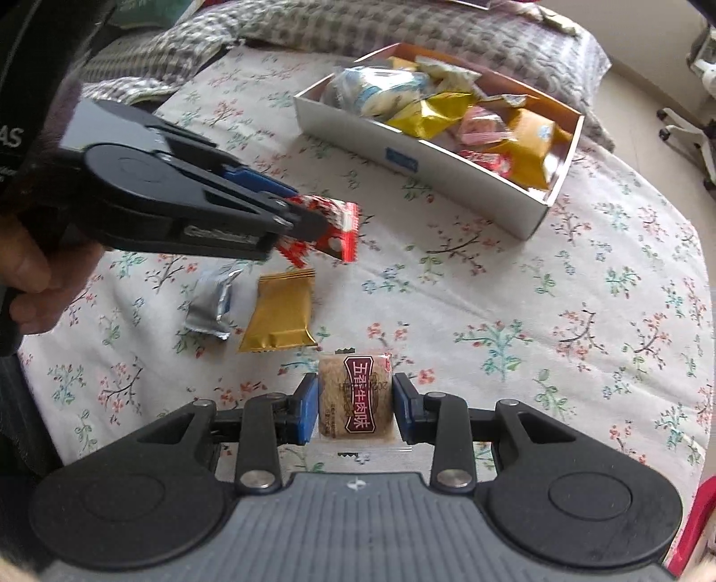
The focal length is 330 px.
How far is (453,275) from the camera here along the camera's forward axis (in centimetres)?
23.7

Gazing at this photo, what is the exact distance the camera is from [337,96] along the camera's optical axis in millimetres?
265

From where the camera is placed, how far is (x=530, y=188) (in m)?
0.247

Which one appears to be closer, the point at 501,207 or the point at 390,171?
the point at 501,207

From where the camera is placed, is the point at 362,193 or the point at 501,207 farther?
the point at 362,193

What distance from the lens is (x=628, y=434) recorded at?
7.03 inches

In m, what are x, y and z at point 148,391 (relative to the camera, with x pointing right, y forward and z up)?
(-0.153, 0.206, -0.064)

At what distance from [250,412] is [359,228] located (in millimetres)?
197

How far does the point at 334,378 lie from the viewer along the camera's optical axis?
13.3 cm

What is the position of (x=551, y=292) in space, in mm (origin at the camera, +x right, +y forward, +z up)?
(154, 230, 10)

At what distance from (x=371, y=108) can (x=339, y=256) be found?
142 millimetres

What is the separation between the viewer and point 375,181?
280 mm

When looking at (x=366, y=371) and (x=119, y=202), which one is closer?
(x=119, y=202)

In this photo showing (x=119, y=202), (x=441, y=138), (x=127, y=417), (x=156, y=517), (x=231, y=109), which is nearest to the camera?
(x=156, y=517)

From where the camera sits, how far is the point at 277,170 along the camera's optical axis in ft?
0.964

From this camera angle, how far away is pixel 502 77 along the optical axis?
0.968 ft

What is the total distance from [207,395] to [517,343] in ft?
0.712

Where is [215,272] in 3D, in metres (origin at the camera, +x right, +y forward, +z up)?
(-0.106, 0.239, 0.025)

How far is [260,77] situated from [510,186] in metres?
0.376

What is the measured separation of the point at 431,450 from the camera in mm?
187

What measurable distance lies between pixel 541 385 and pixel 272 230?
0.648 ft

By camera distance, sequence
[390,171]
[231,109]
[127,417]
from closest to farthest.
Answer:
[127,417], [390,171], [231,109]

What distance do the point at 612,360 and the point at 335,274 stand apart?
232mm
